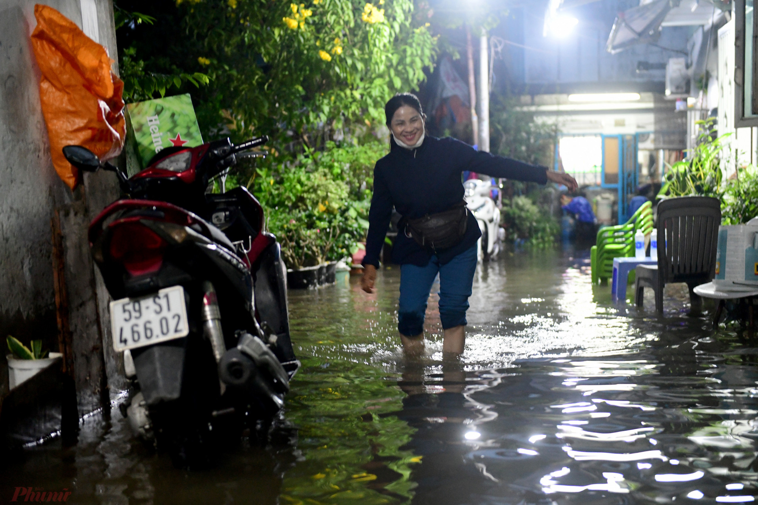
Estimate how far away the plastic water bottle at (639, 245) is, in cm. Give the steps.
Edge pixels: (639, 229), (640, 257)
Physical size: about 33.0 cm
Size in the image = sqrt((640 - 639)^2 + (257 - 229)^2) = 28 px
Focal length: about 730 px
Distance from the camera = focal length * physical size / size in the image = 730 * 33.0 / 28 = 860.4 cm
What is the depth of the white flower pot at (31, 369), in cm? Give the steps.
Edge pixels: (6, 359), (62, 354)
Physical size: about 26.7 cm
Size in the image = sqrt((62 - 6)^2 + (359 - 354)^2) = 56 px
Distance from the camera = focal length * physical size / size in the image = 730 * 26.7 / 56 = 348.1 cm
